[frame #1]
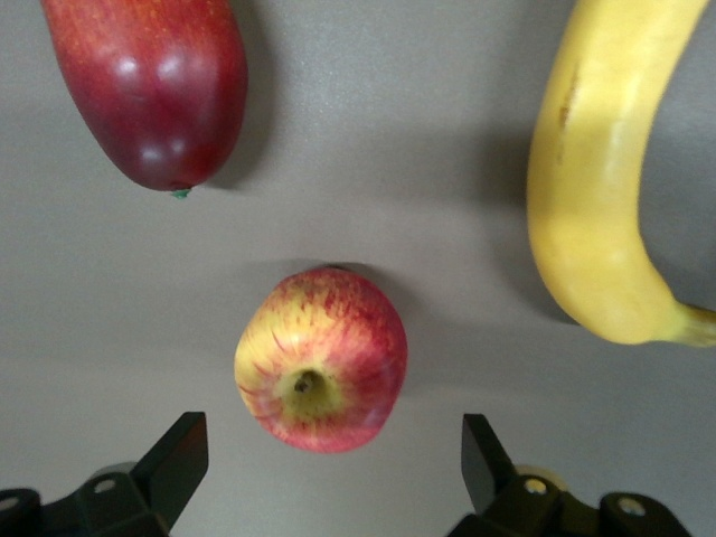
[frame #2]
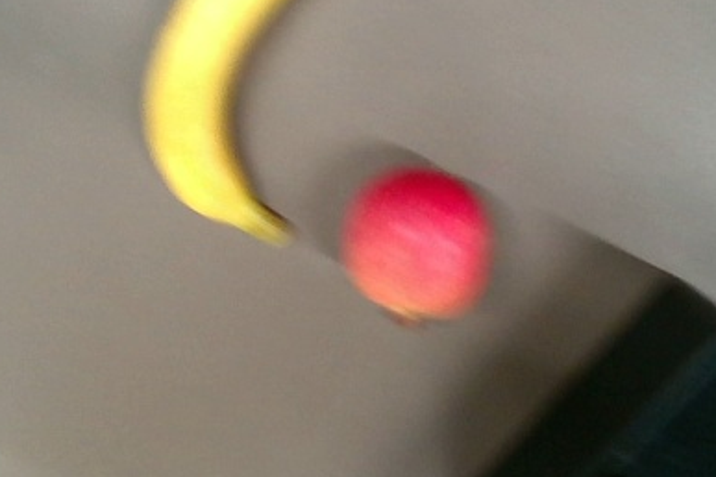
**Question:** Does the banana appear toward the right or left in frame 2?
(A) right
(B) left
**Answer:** B

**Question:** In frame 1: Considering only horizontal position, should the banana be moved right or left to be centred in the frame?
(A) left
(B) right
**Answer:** A

